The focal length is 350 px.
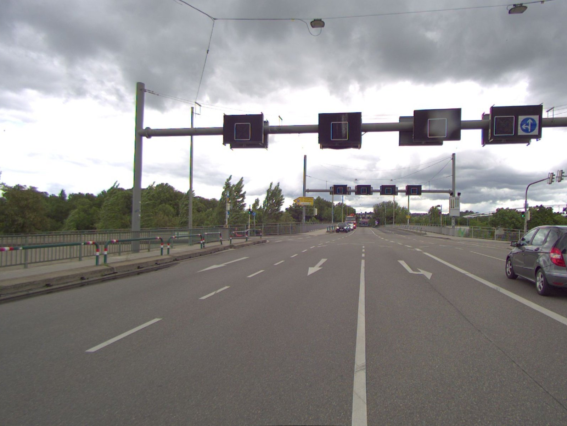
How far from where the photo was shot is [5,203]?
4983cm

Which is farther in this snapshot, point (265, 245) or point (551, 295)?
point (265, 245)

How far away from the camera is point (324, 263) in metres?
12.7

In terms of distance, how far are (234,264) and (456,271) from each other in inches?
301

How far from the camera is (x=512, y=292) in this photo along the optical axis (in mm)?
7684

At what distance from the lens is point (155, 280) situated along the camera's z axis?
9.52m

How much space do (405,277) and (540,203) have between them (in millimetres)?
41407

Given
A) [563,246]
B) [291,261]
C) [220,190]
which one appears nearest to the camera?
[563,246]

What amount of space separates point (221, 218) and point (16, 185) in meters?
29.1

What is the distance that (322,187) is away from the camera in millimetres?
47415

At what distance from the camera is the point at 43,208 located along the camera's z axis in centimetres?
5175

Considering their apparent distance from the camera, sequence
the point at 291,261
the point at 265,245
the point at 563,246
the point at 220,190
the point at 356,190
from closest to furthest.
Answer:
the point at 563,246 < the point at 291,261 < the point at 265,245 < the point at 356,190 < the point at 220,190

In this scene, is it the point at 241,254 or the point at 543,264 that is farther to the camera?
the point at 241,254

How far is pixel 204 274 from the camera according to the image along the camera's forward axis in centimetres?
1044

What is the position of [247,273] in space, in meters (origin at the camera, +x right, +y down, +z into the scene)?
(-1.07, 1.76, 10.68)

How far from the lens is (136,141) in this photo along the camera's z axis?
17.1 meters

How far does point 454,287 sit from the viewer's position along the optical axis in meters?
8.14

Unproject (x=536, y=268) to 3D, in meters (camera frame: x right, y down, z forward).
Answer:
(5.86, 1.24, 7.75)

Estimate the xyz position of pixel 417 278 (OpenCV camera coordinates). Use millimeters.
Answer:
(3631, 1711, 9263)

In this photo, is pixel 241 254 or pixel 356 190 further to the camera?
pixel 356 190

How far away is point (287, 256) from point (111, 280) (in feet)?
24.3

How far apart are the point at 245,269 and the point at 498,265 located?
949 cm

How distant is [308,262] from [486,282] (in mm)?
6365
